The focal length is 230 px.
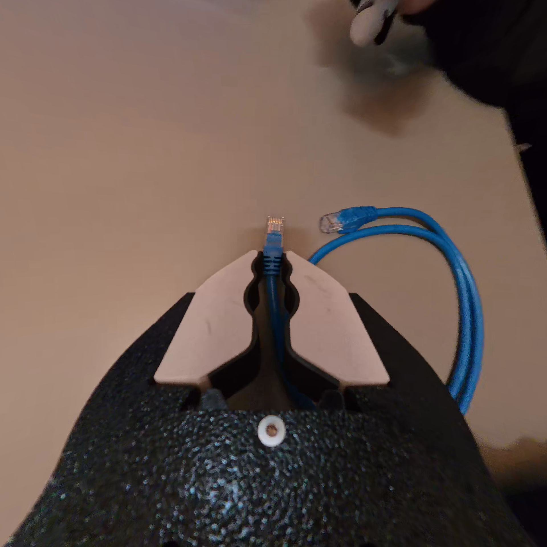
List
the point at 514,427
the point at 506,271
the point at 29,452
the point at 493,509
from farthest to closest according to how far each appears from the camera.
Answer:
1. the point at 506,271
2. the point at 514,427
3. the point at 29,452
4. the point at 493,509

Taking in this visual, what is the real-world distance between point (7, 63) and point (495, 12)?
1.114 ft

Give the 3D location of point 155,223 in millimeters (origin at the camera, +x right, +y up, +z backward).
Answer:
(-72, 31, -141)

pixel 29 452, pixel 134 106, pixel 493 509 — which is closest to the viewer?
pixel 493 509

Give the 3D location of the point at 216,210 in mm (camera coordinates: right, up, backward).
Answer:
(-37, 41, -150)

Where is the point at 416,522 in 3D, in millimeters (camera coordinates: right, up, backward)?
(24, -41, -38)

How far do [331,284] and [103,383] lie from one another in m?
0.08

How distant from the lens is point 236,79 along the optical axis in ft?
0.55

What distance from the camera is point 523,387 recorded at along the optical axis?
0.584 ft

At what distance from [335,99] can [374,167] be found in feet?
0.21

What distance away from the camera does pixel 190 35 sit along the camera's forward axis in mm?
164

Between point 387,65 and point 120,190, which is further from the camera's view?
point 387,65

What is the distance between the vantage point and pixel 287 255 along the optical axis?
119mm

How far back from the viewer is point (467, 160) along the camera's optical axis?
0.671 feet

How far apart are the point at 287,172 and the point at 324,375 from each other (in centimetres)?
14.3

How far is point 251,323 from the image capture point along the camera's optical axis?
80mm

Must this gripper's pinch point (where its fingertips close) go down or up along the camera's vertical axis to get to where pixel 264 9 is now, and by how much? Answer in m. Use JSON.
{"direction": "up", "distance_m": 0.199}

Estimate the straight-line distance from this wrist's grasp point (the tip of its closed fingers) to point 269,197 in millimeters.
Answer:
45

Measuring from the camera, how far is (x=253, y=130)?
16.4 centimetres

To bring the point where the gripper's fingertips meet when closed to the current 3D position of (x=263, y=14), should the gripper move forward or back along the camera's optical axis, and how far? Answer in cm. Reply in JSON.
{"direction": "forward", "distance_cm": 3.8}

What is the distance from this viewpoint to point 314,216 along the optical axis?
0.538 ft

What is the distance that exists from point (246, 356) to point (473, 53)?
0.30 m

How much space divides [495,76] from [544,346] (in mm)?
235

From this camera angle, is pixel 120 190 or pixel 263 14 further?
pixel 263 14

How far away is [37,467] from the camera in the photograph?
112 millimetres

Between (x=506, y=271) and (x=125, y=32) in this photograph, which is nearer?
(x=125, y=32)

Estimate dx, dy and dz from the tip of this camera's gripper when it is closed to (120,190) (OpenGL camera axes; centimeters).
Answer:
(-9.2, 3.9, 0.4)
